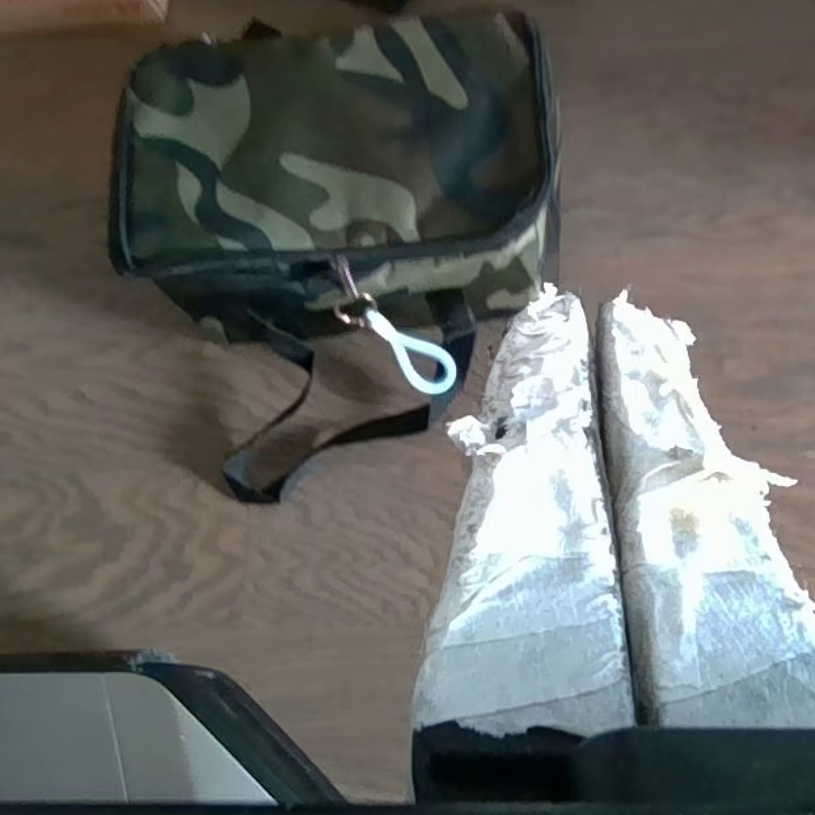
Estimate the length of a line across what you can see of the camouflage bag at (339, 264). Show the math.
Physical size ~ 31.5 cm
Endpoints: (320, 35), (354, 442)
Apparent size = sqrt((354 - 320)**2 + (442 - 35)**2) = 408 px
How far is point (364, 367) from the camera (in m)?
0.722
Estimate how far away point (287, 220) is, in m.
0.578
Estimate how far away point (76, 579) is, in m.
0.692
